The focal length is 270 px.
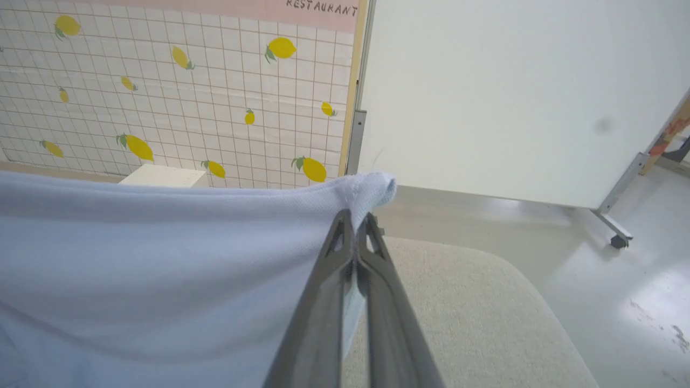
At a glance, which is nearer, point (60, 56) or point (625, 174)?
point (60, 56)

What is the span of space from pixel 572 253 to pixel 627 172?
418mm

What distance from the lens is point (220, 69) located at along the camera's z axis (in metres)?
0.74

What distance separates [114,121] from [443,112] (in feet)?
3.65

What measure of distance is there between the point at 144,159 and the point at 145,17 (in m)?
0.46

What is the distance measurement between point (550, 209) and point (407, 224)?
0.76 m

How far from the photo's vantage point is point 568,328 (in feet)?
2.42

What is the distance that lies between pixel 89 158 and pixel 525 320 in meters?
1.33

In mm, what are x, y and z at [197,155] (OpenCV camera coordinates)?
(-502, -128, 897)

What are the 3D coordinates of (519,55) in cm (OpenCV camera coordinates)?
(56.4, -44.5, 84.1)

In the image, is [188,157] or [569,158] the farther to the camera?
[569,158]

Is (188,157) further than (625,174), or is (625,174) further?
(625,174)

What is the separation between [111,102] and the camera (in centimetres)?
80.2

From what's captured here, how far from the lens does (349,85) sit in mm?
751

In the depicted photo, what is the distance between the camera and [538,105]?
925 mm

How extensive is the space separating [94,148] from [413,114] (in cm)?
113.6

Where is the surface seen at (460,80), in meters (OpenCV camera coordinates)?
(0.388, -0.380, 0.892)

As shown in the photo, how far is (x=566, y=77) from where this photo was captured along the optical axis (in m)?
0.87

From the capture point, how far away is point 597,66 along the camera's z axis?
84.3 cm

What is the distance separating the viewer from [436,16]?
0.80 meters

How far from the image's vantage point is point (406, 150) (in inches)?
41.04
